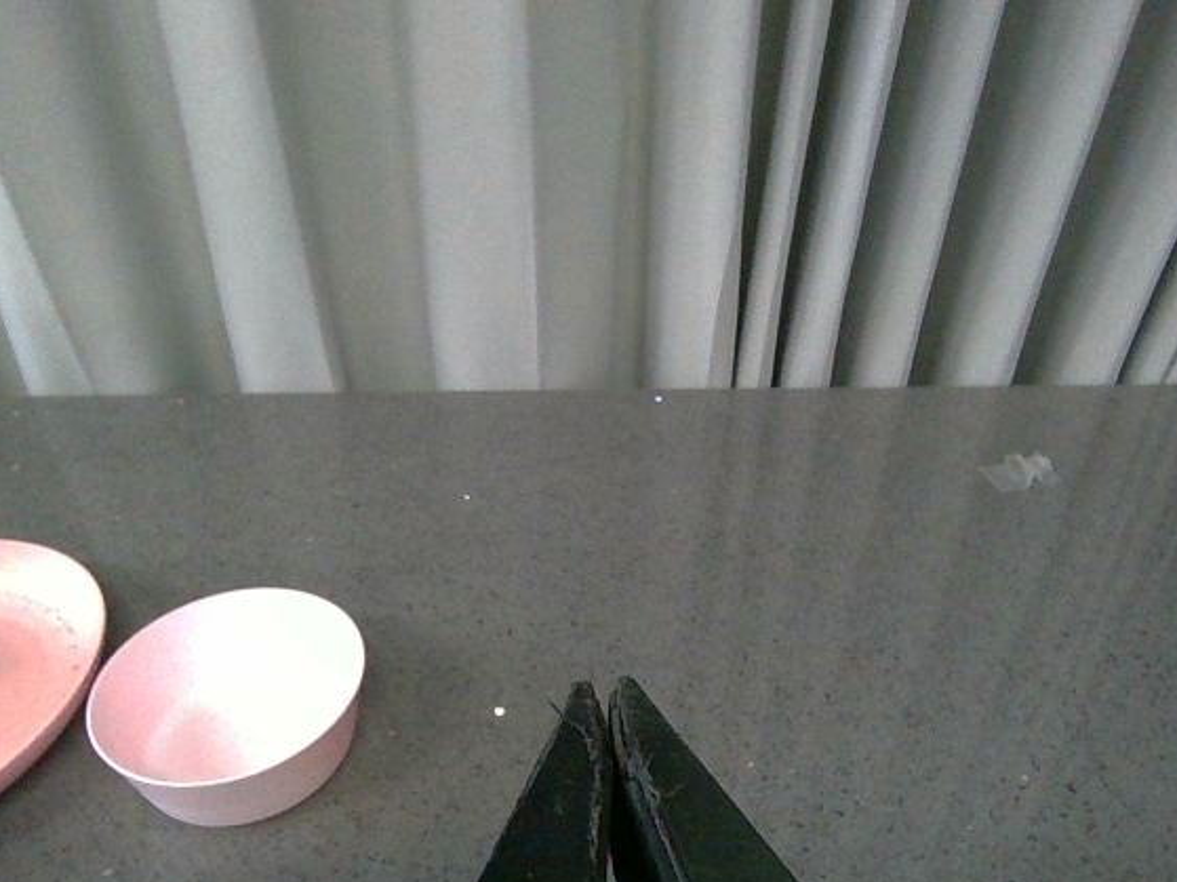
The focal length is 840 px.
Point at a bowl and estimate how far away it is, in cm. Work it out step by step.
Pixel: (226, 710)
Edges: (147, 799), (325, 600)
Size in pixels = sqrt((325 - 147)**2 + (799 - 600)**2) = 267 px
True size ~ 12.0 cm
Distance from the camera = focal length * true size / size in pixels = 840 * 12.0 / 267 = 37.8 cm
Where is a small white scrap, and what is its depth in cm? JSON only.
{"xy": [1022, 472], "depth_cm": 61.0}
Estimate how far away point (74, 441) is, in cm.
66.7
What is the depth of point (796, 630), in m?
0.46
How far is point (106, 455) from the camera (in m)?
0.65
